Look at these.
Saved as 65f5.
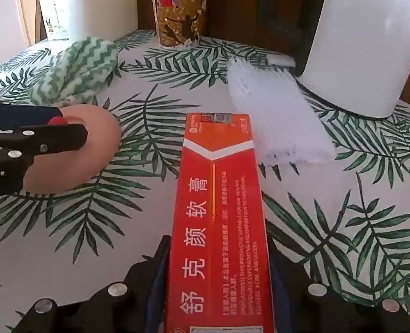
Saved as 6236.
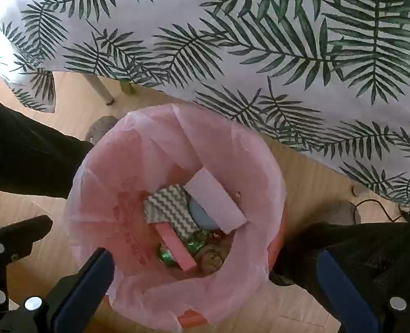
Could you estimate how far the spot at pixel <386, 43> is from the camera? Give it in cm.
About 12.0 cm

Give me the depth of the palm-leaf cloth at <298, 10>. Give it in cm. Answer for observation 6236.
About 13.6 cm

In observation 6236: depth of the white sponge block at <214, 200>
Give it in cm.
About 47.6 cm

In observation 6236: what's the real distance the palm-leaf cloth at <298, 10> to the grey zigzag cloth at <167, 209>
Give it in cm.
About 43.9 cm

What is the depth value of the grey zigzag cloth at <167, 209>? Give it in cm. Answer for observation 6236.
About 50.7 cm

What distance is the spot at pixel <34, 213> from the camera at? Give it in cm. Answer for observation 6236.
About 63.9 cm

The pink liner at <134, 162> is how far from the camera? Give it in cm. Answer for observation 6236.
About 42.4 cm

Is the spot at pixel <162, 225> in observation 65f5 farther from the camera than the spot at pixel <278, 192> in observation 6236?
No

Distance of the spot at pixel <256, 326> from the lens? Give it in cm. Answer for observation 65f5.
About 7.9 cm

